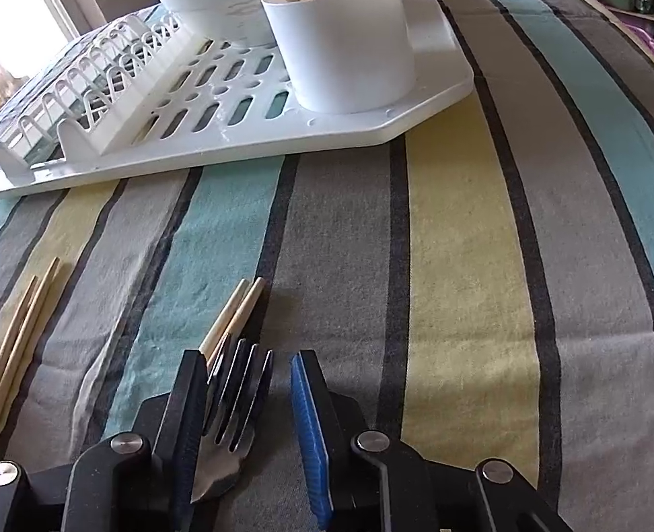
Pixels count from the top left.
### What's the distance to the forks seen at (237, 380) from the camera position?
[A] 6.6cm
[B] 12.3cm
[B]

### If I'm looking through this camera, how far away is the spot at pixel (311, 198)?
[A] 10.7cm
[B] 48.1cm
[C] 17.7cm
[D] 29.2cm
[C]

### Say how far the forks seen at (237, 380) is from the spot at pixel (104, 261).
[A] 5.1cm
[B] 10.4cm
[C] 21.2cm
[B]

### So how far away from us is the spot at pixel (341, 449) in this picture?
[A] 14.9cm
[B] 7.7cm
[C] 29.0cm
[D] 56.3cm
[B]

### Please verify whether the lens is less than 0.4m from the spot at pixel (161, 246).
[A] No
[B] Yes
[B]

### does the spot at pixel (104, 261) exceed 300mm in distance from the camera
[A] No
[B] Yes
[A]

